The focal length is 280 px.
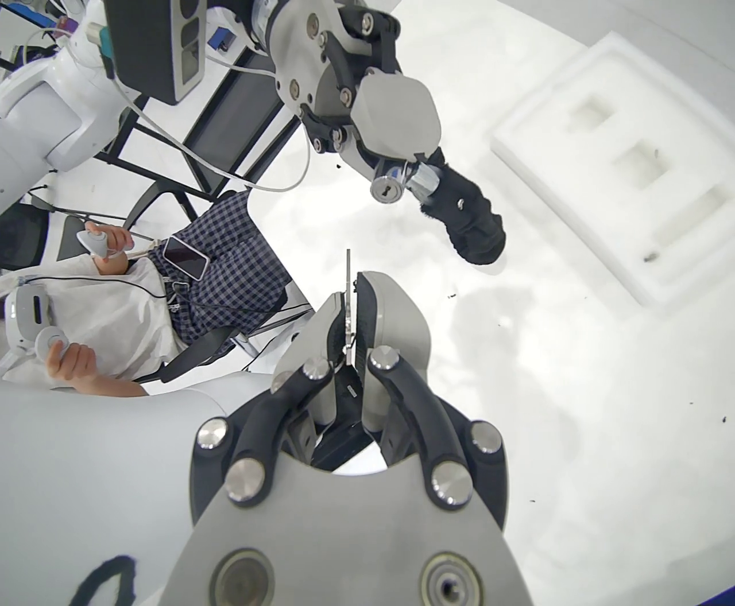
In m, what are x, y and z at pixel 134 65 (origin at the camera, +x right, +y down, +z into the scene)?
(-0.101, -0.106, 0.117)

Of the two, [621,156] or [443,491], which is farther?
[621,156]

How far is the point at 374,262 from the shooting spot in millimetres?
490

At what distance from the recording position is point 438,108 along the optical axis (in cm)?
45.0

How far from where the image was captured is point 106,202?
2.319m

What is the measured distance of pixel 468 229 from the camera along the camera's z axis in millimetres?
207

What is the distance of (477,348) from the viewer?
405 millimetres

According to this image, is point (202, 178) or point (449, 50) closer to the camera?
point (449, 50)

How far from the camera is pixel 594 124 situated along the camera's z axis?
0.324 metres

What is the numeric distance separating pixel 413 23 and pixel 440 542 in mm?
702

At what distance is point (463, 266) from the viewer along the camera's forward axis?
16.55 inches

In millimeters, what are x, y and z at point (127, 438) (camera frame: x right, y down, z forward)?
(-221, 142, 258)

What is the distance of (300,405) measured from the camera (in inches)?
2.99

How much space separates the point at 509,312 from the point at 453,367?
4.57 inches

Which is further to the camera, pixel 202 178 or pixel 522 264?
pixel 202 178

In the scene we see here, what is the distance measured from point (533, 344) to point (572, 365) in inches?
2.14

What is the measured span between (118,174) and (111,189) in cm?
15.2
